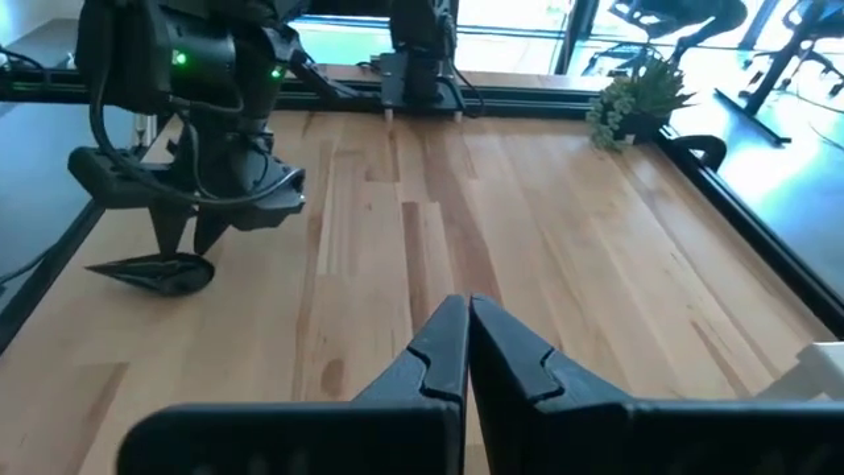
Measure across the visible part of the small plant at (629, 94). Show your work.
True size ≈ 8.2 cm
Edges: (618, 76), (648, 123)
Apparent size = √((648 − 618)² + (123 − 76)²) = 56 px
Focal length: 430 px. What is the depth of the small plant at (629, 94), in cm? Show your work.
Distance from the camera = focal length × true size ÷ apparent size = 430 × 8.2 ÷ 56 = 63.0 cm
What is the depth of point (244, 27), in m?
0.300
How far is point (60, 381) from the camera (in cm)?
31.1
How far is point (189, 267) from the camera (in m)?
0.388
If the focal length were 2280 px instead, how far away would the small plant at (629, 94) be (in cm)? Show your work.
Distance from the camera = focal length × true size ÷ apparent size = 2280 × 8.2 ÷ 56 = 333.9 cm
